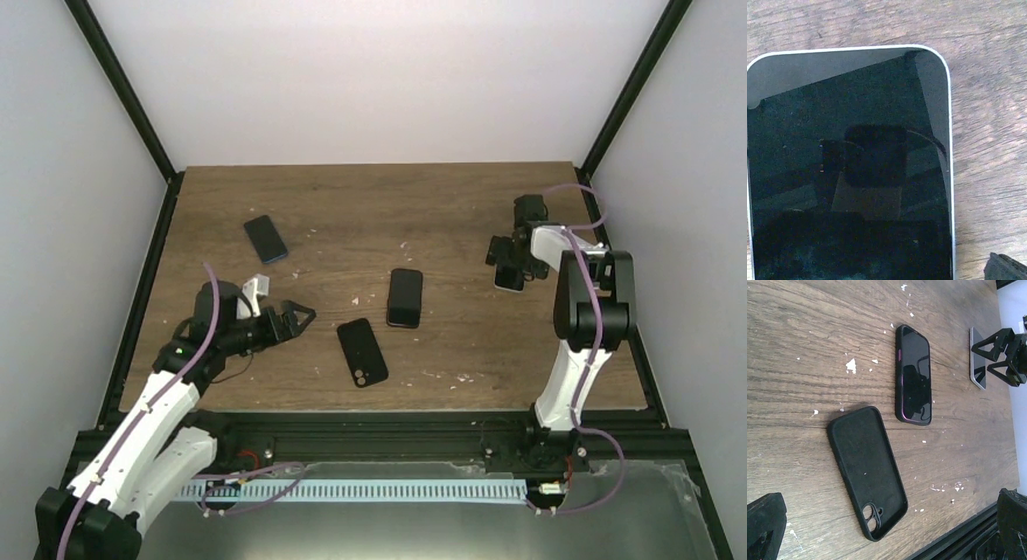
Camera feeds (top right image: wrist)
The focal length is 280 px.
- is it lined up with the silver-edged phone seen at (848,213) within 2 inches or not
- yes
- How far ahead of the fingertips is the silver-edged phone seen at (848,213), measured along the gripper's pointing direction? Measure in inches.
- roughly 0.4 inches
